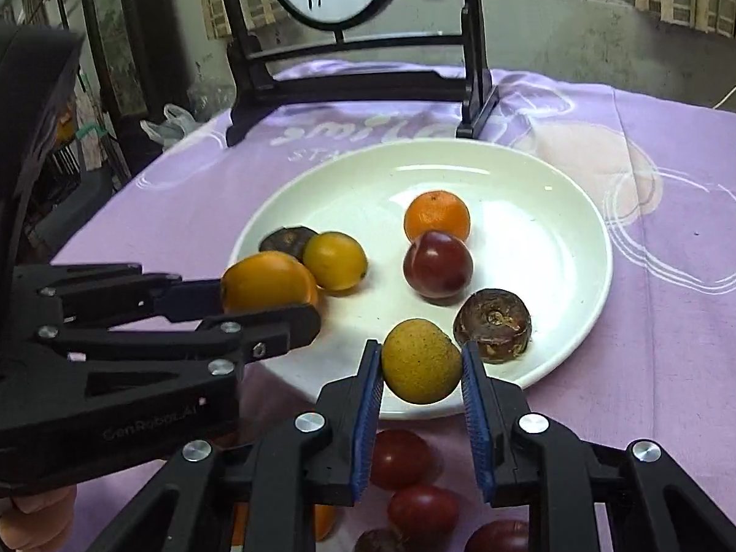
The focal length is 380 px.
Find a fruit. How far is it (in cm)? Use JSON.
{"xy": [422, 363], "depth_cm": 10.7}
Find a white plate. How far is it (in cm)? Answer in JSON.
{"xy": [538, 241], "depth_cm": 26.3}
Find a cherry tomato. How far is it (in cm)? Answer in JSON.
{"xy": [422, 513], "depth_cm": 13.1}
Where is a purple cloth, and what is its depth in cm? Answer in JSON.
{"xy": [735, 346], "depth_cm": 17.5}
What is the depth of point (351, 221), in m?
0.30
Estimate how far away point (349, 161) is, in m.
0.33
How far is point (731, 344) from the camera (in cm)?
17.8
